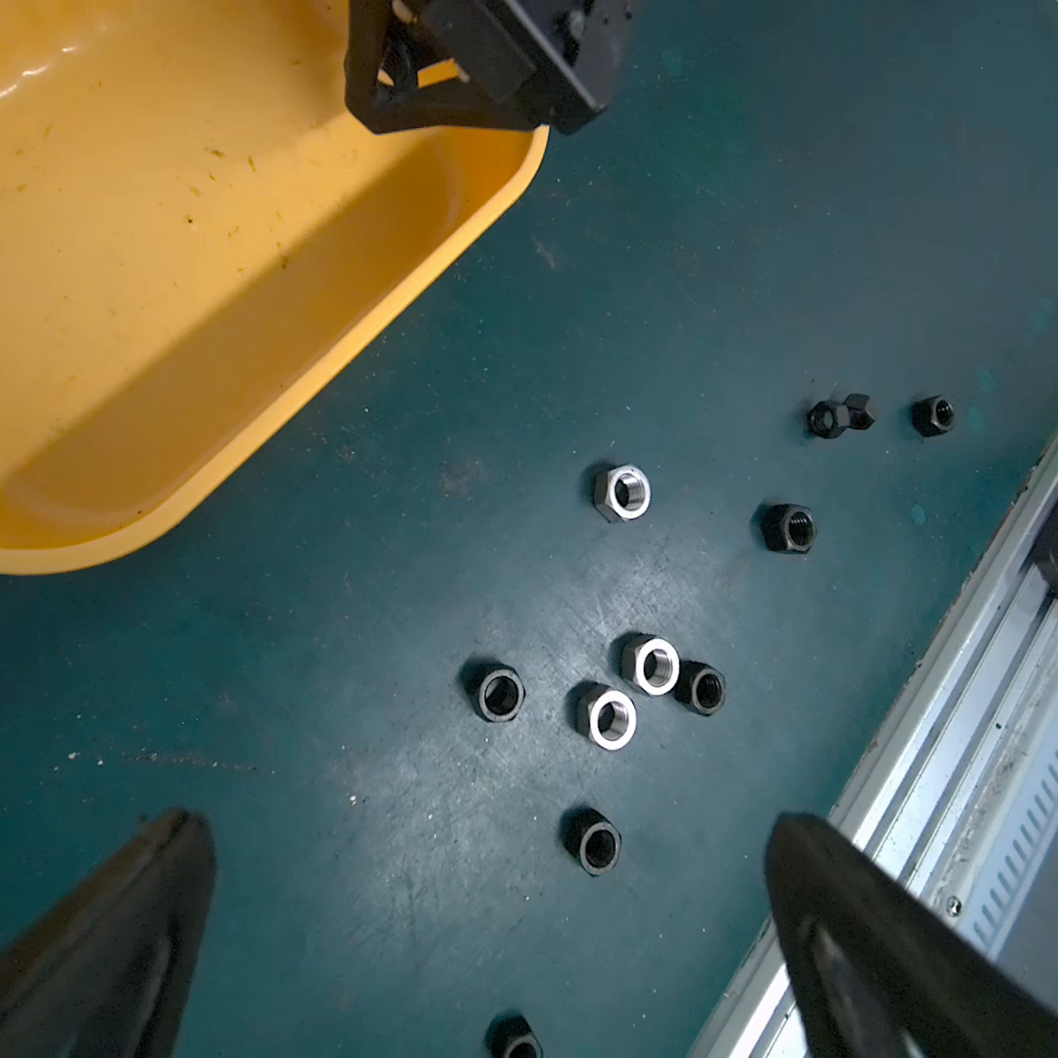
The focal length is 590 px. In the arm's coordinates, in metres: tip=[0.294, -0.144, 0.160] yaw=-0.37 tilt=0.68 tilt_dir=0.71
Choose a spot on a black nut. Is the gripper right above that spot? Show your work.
Black nut: pixel (932, 413)
Going straight down, the gripper lands at: (356, 692)
Error right in the image ≈ 0.333 m
Error up in the image ≈ 0.134 m
Image right, in the arm's axes = (cos(yaw), sin(yaw)) = (cos(-0.37), sin(-0.37)) = (0.932, -0.362)
Image up, in the arm's axes = (-sin(yaw), cos(yaw)) = (0.362, 0.932)
Move = error right × image right + error up × image up = 0.333 × (0.932, -0.362) + 0.134 × (0.362, 0.932) = (0.359, 0.004) m
Target = tip + move = (0.294, -0.144) + (0.359, 0.004) = (0.653, -0.140) m
Distance to move = √(0.359² + 0.004²) = 0.359 m
Lined up (within 0.02 m)? 0.359 ≥ 0.02, so no
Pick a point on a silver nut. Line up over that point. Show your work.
Silver nut: pixel (620, 487)
Going straight down, the gripper lands at: (356, 692)
Error right in the image ≈ 0.123 m
Error up in the image ≈ 0.083 m
Image right, in the arm's axes = (cos(yaw), sin(yaw)) = (cos(-0.37), sin(-0.37)) = (0.932, -0.362)
Image up, in the arm's axes = (-sin(yaw), cos(yaw)) = (0.362, 0.932)
Move = error right × image right + error up × image up = 0.123 × (0.932, -0.362) + 0.083 × (0.362, 0.932) = (0.145, 0.033) m
Target = tip + move = (0.294, -0.144) + (0.145, 0.033) = (0.439, -0.111) m
Distance to move = √(0.145² + 0.033²) = 0.149 m
Lined up already (within 0.02 m)? 0.149 ≥ 0.02, so no
